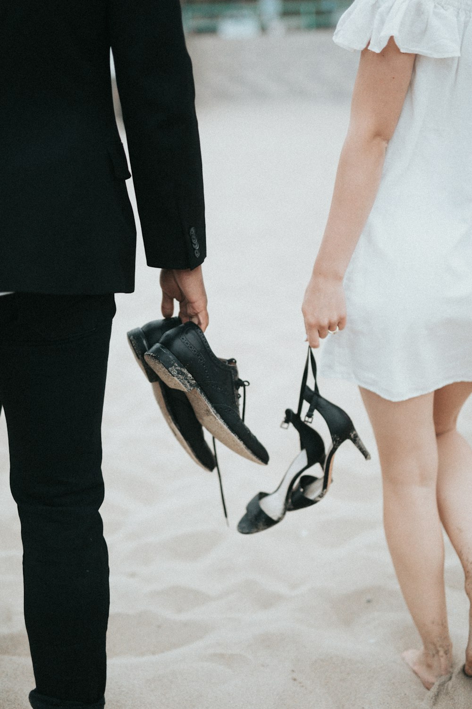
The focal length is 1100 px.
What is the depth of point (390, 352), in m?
1.501
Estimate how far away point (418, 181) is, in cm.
147.9
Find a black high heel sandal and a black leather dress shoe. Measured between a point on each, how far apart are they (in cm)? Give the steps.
Black high heel sandal: pixel (313, 453), depth ≈ 168.9 cm
Black leather dress shoe: pixel (170, 395), depth ≈ 169.2 cm
Difference in the image plane ≈ 23.8 cm
Depth difference = 169.2 - 168.9 = 0.3 cm
Total distance = √(difference in the image plane² + depth difference²) = √(23.8² + 0.3²) = 23.8 cm
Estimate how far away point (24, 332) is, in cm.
138.0
